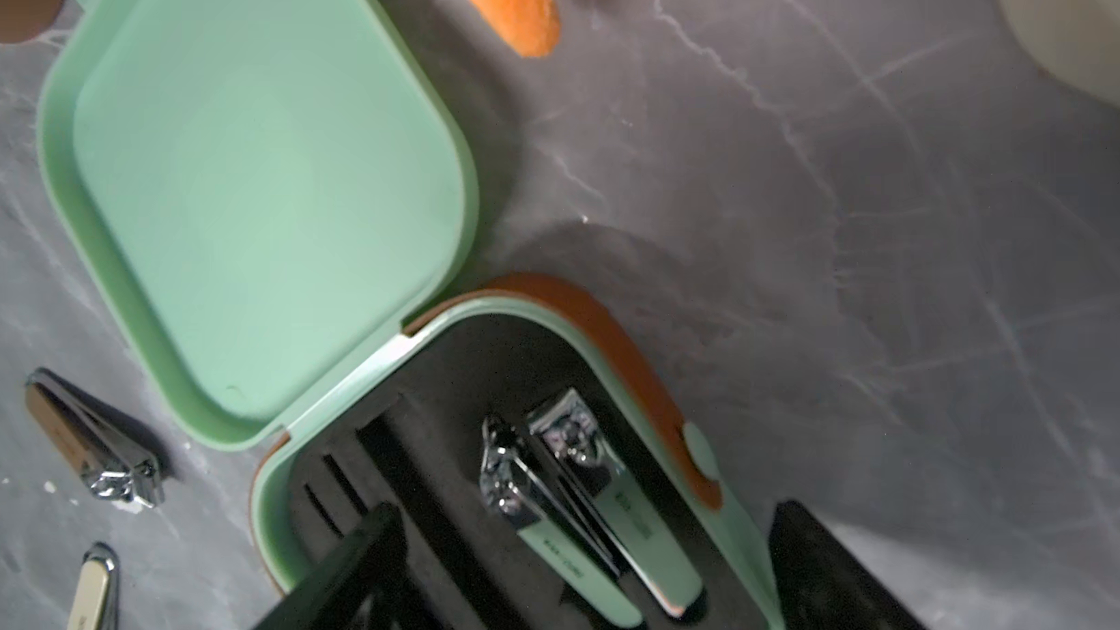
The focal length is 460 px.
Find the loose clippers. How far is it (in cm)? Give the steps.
Position in the image: (89, 443)
Endpoints: (27, 382), (156, 505)
Apparent size = sqrt((156 - 27)^2 + (505 - 382)^2) = 178 px
Physical size ≈ 5.9 cm
Distance = focal length * physical size / apparent size = 460 * 5.9 / 178 = 15.2 cm
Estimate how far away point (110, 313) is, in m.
0.14
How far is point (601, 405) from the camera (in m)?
0.10
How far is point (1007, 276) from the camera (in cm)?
8.9
